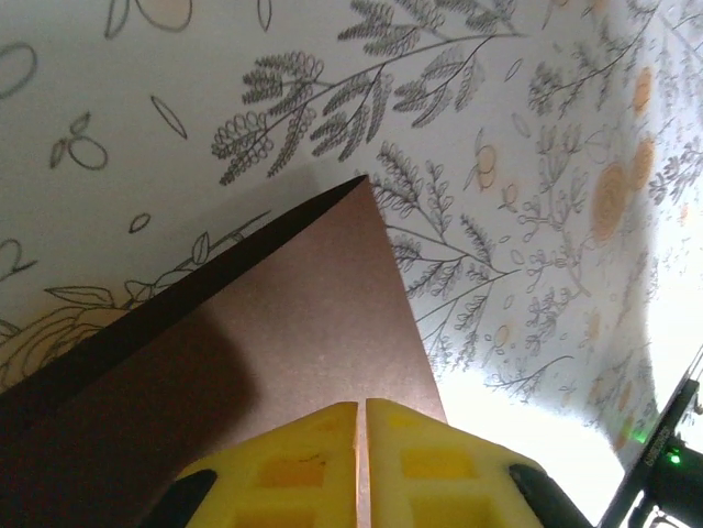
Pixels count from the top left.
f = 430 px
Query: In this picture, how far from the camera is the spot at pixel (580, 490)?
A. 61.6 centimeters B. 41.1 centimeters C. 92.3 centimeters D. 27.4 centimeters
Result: D.
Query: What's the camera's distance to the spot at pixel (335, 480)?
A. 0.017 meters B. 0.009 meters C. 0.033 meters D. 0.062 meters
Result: D.
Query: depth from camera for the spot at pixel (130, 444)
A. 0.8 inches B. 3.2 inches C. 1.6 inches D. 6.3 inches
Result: B.
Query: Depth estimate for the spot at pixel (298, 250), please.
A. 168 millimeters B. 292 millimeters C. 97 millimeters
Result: C.
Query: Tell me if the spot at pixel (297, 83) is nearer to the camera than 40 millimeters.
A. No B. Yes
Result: A.
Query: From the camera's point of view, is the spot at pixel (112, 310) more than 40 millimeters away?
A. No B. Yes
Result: B.
